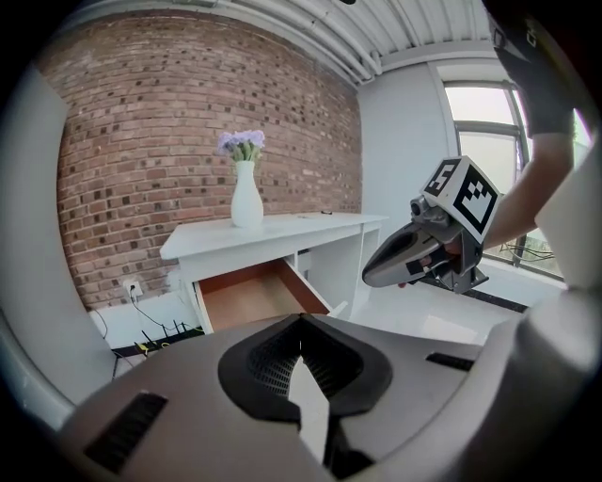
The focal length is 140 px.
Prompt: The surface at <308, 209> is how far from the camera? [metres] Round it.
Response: ~1.24 m.

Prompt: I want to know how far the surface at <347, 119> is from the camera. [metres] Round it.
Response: ~1.37 m.

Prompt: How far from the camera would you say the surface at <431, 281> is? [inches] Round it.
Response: ~52 in.

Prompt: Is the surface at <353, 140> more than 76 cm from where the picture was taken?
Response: Yes.

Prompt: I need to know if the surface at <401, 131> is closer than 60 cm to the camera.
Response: No.

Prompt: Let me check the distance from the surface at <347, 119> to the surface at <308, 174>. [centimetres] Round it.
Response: ~106 cm.

